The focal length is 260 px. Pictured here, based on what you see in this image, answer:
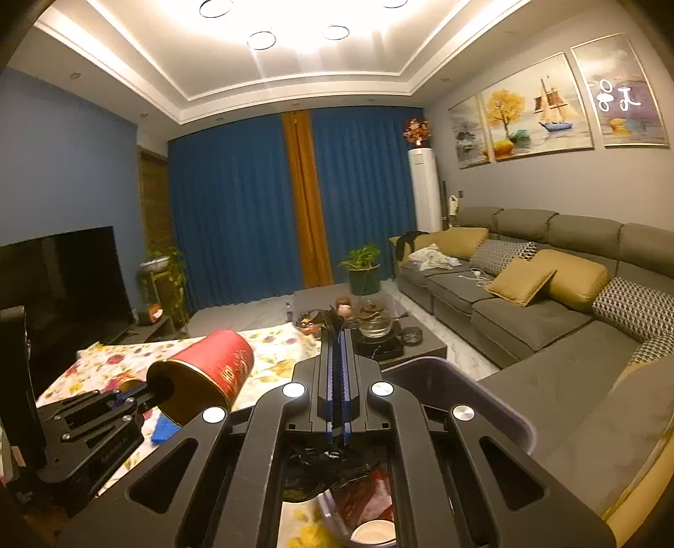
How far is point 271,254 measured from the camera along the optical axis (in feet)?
10.705

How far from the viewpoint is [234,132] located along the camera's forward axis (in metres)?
2.872

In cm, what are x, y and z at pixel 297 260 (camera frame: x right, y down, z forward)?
(-49.1, -19.5, 332.5)

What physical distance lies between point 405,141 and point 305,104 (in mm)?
1436

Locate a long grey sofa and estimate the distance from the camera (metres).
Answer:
(548, 304), 1.157 metres

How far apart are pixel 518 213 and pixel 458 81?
174.5cm

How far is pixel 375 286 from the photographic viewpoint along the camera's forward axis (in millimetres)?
1439

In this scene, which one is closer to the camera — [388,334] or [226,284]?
[388,334]

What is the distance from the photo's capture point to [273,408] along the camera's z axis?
0.069 meters

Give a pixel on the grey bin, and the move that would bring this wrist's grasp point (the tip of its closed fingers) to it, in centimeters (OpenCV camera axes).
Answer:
(472, 392), offset (17.7, 11.6, 15.2)

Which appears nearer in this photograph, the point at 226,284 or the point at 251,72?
the point at 251,72

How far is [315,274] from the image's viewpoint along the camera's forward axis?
11.076ft

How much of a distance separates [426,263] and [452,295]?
609 mm

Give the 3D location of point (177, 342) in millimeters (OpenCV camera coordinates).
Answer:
(-461, 194, 640)

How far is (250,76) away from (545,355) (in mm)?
3348

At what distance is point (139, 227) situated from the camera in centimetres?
211.5

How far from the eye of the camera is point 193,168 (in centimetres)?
287.6

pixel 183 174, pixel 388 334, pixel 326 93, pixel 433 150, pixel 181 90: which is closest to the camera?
pixel 388 334

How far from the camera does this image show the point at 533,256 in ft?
4.901
